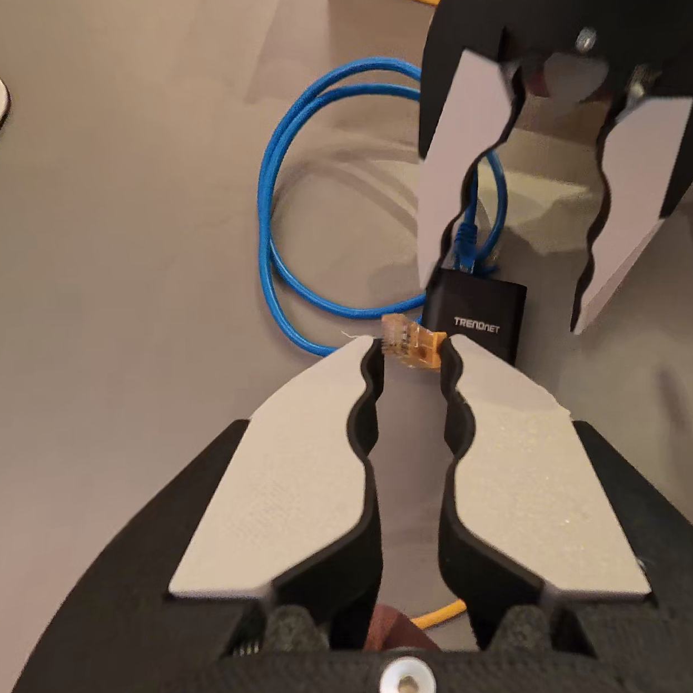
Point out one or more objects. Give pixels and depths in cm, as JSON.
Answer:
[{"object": "switch", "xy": [475, 320], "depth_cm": 22.7}]

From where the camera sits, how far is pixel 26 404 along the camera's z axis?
0.254m

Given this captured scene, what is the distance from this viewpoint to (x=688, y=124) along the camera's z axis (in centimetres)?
14.2

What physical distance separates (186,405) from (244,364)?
3.6 centimetres

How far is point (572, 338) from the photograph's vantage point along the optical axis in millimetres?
251

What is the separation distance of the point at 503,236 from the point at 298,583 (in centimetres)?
25.8

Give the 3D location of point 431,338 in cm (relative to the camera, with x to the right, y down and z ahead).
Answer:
(2.8, -0.1, 13.7)

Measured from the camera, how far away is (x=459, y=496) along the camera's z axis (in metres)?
0.072

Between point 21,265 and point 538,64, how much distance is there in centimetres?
27.8

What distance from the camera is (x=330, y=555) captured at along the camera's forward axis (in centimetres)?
6.6

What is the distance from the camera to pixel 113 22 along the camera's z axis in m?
0.335

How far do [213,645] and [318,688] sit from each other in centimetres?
1.7

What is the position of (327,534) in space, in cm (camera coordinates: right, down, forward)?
(-0.2, 3.0, 6.9)

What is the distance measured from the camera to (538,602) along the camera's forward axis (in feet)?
0.185

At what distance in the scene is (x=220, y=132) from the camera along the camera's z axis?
30.6 centimetres
